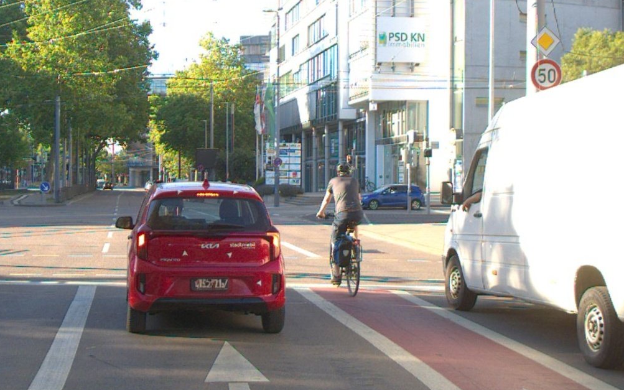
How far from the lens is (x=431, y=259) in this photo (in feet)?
69.2

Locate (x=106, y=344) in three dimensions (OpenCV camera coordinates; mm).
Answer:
(-1914, 1325, 9256)

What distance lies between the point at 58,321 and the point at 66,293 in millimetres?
2475

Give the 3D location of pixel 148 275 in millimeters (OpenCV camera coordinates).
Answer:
(-1568, 733, 9555)

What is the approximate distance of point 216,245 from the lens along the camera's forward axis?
985 cm

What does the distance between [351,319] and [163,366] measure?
11.6 ft

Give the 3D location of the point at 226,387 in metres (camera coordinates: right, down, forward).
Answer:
(-0.63, 1.36, 7.43)

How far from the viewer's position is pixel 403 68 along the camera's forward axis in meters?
72.6

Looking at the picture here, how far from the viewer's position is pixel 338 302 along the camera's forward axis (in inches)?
509

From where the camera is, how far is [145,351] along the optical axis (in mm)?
8875

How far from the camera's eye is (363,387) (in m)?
7.59

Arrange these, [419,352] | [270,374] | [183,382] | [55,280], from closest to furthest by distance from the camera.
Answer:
1. [183,382]
2. [270,374]
3. [419,352]
4. [55,280]

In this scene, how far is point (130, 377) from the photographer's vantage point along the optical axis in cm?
773

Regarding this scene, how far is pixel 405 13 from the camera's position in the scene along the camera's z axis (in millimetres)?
72485

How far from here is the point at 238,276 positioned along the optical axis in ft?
32.3

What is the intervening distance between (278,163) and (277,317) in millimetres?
55140

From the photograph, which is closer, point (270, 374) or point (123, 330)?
point (270, 374)

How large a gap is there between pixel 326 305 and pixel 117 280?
392 cm

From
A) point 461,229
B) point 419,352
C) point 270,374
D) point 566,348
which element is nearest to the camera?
point 270,374

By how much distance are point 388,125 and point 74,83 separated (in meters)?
24.9

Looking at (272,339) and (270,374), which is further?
(272,339)

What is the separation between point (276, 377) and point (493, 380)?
5.61 ft

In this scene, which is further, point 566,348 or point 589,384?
point 566,348
